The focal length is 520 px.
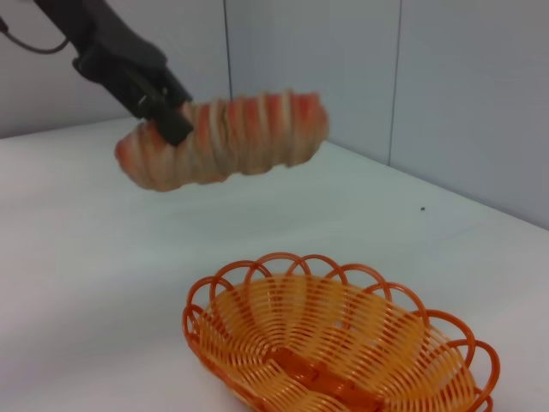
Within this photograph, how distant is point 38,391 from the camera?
0.309m

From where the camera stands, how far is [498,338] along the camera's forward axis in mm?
337

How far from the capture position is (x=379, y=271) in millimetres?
415

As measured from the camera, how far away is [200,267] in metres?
0.433

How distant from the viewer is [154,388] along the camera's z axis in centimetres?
30.8

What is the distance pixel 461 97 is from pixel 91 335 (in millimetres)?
397

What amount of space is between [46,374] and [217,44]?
0.710 meters

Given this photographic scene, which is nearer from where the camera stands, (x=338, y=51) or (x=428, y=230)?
(x=428, y=230)

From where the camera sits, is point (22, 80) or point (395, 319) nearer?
point (395, 319)

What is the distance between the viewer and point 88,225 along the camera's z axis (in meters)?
0.514

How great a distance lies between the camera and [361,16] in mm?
605

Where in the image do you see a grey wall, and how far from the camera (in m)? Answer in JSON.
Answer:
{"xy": [429, 86], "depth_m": 0.548}

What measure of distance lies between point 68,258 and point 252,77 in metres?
0.511

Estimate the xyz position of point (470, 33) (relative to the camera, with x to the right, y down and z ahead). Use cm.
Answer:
(17.6, -16.0, 48.6)

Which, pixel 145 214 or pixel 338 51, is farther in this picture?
pixel 338 51

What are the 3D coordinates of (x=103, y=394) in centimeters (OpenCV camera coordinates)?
(-10.3, 10.9, 30.5)

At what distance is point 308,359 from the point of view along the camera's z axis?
300 millimetres

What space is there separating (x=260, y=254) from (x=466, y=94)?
0.841ft
